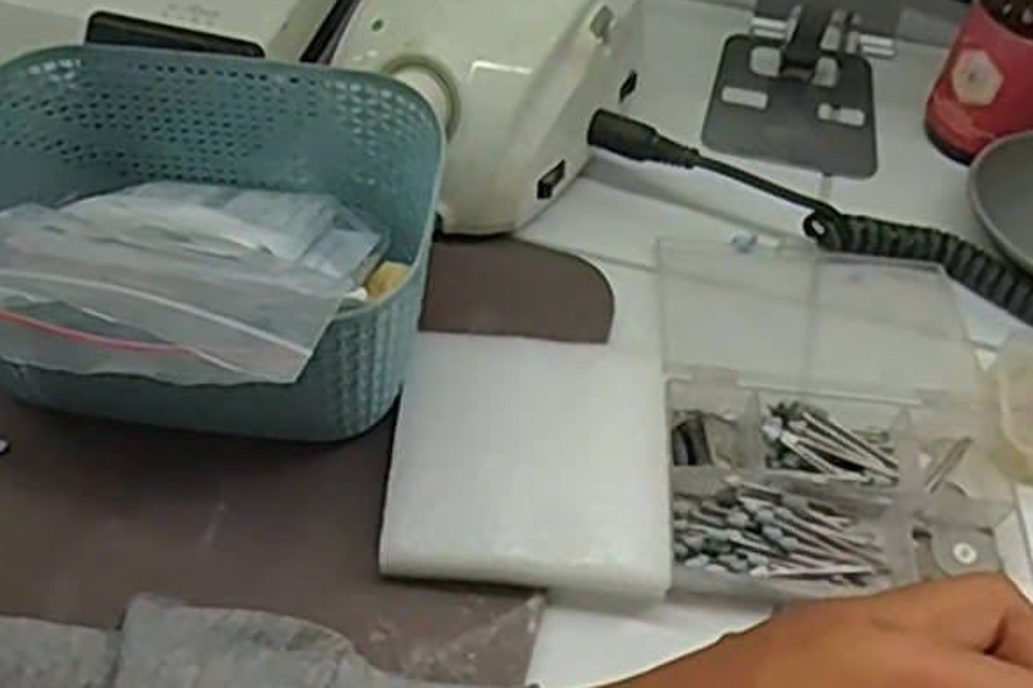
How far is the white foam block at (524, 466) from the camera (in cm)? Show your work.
Edge pixels: (388, 470), (668, 470)
True size ≈ 9.7 cm
Apparent size = 668 − 388 = 280 px
Focal length ≈ 1090 px
Distance = focal length × true size / apparent size = 1090 × 9.7 / 280 = 37.8 cm
